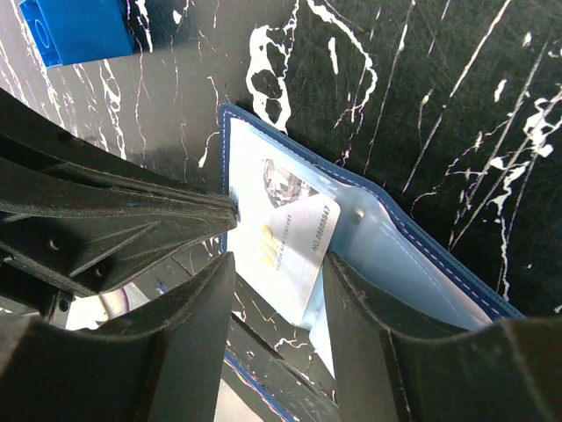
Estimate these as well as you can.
Query: Pulling the small blue cube seen at (73, 31) to centre it in the picture: is the trailing edge its left or right side?
Result: left
Query: Cropping slivers off the image's lower edge, which object is lost sooner, the small blue cube seen at (73, 31) or the white credit card seen at (282, 236)?
Result: the white credit card
Query: If a robot mixed up left and right and fetched what it thought was the left one of the small blue cube seen at (73, 31) and the white credit card seen at (282, 236) in this image, which would it bring, the small blue cube seen at (73, 31) or the white credit card seen at (282, 236)?
Result: the white credit card
